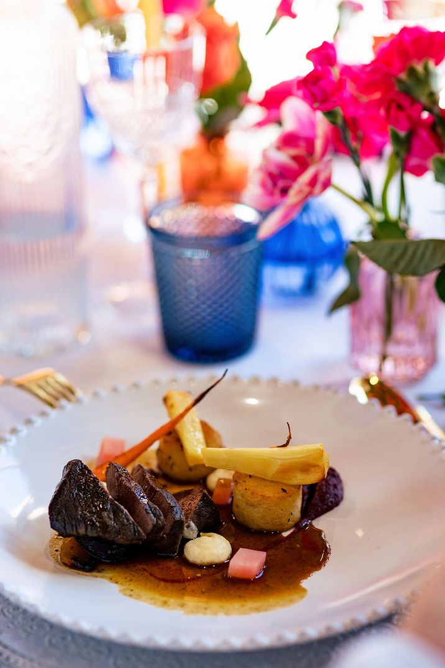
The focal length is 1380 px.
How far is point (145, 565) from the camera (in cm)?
68.7
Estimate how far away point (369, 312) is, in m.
0.885
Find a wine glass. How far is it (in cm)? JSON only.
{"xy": [143, 99], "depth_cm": 97.1}
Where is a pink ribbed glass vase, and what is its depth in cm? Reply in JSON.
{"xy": [399, 327], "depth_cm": 87.9}
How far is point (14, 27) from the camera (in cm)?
87.0
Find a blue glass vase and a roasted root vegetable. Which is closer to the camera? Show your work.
Blue glass vase: pixel (302, 254), depth ≈ 99.1 cm
Roasted root vegetable: pixel (154, 436), depth ≈ 75.0 cm
Comparison: 75.0 < 99.1
Closer: roasted root vegetable
